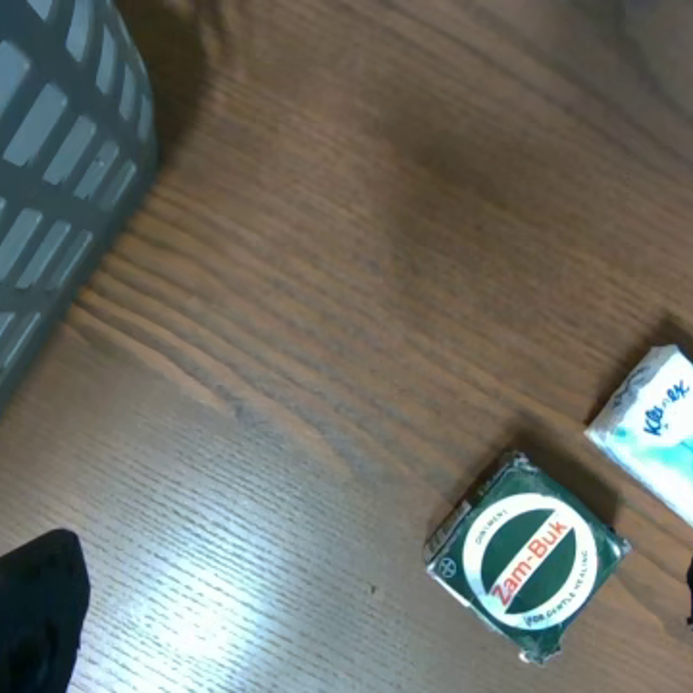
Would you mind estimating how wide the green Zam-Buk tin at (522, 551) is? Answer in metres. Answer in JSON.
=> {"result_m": 0.064}
